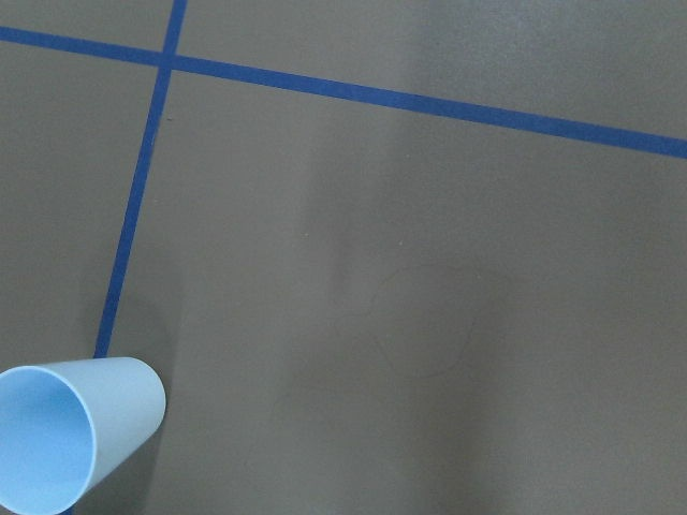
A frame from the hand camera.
Please tell me the depth of the spot at pixel [203, 312] as seen from the camera.
=> About 32.5 cm
Please tell me the depth of the spot at pixel [228, 157] as seen from the camera.
=> About 32.3 cm
Please tell me the depth of the spot at pixel [441, 223] as seen from the camera.
=> About 29.7 cm
Please tell me the depth of the spot at pixel [656, 268] as seen from the camera.
=> About 27.5 cm
Please tell me the depth of the spot at pixel [33, 309] as seen from the camera.
=> About 34.9 cm
